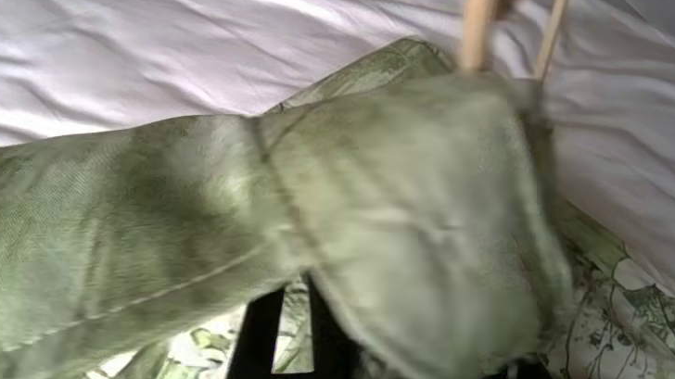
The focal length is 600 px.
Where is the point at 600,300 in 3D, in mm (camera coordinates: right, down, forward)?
(154, 66, 361)

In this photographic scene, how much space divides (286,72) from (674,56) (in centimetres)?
33.9

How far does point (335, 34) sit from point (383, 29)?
0.130ft

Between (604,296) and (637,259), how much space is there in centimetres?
3.5

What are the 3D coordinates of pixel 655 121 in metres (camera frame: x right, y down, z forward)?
(0.239, -0.050, 0.473)

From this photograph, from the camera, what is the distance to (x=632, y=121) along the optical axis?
46.8cm

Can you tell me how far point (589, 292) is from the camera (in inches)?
14.17

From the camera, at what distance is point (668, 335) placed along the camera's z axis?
36.4 cm

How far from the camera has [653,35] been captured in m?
0.56

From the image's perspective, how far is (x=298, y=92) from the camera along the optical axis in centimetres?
43.0

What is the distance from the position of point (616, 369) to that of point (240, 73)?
1.001 ft

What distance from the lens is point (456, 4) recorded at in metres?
0.52

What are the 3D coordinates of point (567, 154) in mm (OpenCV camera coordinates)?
(165, -25, 445)

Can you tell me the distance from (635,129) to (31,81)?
1.424ft

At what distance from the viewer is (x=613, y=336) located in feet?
1.15

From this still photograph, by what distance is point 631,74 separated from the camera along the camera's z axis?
505 mm

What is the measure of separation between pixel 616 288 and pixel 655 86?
0.20 metres

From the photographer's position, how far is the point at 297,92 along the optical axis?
1.410 ft
